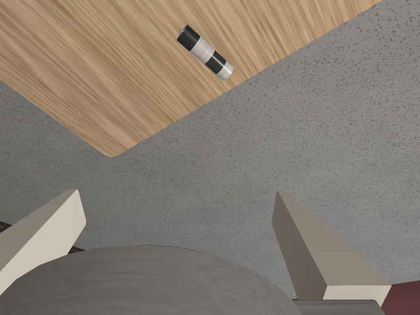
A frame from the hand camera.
Does the battery lie on the left-hand or right-hand side of the gripper? Tell me briefly.

Hmm, right.

remaining gripper advance to the battery (centimetres)? Tell me briefly.

Still 12.8 centimeters.

wrist cam says up or down from the tool axis for the battery? Tell me briefly.

Up, in the camera frame.

